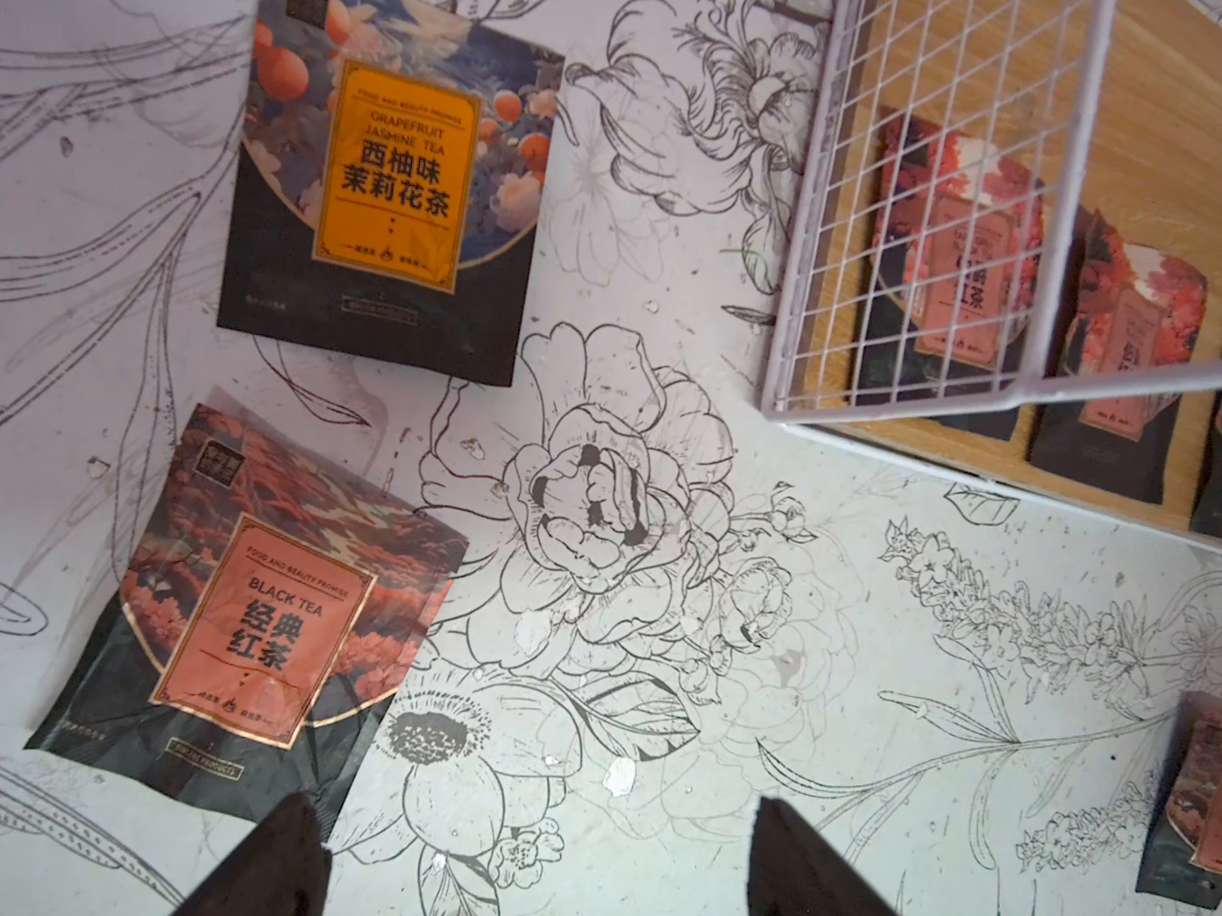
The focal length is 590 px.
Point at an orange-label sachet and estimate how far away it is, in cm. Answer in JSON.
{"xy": [394, 180], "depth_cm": 15.7}
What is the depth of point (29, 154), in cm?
13.7
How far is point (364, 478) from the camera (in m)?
0.165
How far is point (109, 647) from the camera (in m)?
0.147
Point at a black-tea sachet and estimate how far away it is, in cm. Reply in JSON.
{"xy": [262, 609], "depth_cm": 15.3}
